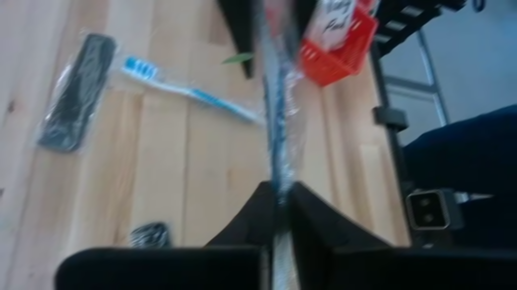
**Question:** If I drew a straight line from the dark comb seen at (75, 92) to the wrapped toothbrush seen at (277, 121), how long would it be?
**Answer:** roughly 22.9 cm

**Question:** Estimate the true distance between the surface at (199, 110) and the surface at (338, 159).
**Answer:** roughly 17.6 cm

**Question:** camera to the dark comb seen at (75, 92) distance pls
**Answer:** roughly 24.2 cm

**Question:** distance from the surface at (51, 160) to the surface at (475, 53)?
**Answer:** roughly 287.1 cm

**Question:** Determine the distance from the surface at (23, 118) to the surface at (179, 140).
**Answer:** roughly 12.9 cm

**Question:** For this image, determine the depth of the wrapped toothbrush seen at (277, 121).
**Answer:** roughly 10.5 cm

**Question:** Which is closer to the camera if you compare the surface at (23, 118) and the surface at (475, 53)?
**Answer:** the surface at (23, 118)

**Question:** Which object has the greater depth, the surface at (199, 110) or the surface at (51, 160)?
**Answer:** the surface at (199, 110)

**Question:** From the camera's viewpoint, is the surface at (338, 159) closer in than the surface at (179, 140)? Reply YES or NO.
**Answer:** NO

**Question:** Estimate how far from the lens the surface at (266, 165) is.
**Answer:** roughly 28.8 cm

